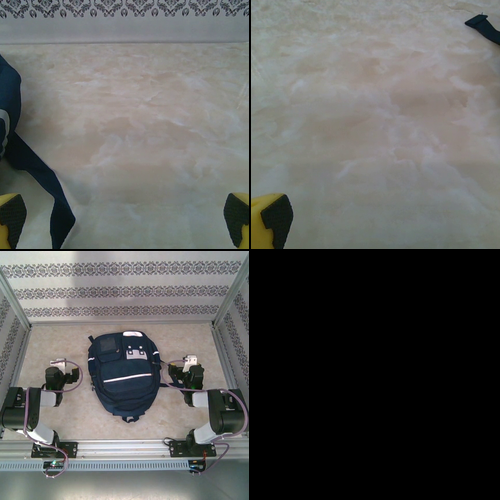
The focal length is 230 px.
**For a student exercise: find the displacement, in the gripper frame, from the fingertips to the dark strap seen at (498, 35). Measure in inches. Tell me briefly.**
About 4.4 inches to the right, 1.9 inches up and 8.7 inches forward.

